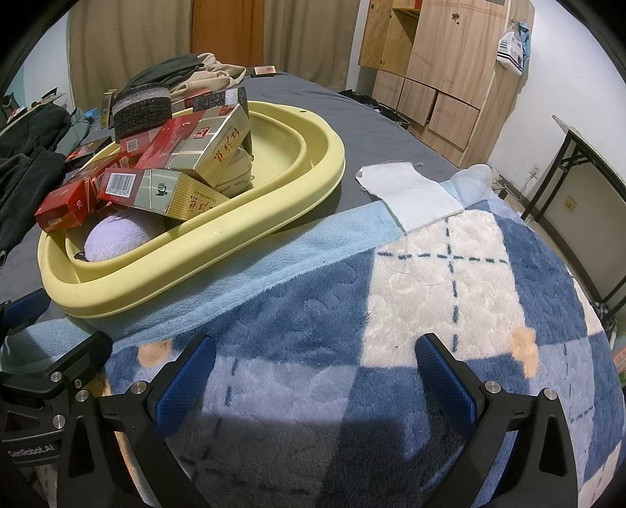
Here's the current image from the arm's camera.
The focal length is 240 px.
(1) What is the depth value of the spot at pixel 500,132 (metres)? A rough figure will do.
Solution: Approximately 1.16 m.
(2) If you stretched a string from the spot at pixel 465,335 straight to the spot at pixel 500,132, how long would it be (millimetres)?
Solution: Approximately 1938 mm.
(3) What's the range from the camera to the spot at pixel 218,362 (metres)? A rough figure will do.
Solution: Approximately 0.08 m.
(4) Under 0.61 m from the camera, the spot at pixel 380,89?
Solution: No.
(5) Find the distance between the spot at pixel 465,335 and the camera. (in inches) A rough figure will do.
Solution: Approximately 3 in.
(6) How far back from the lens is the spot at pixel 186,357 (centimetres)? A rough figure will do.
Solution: Approximately 7 cm.
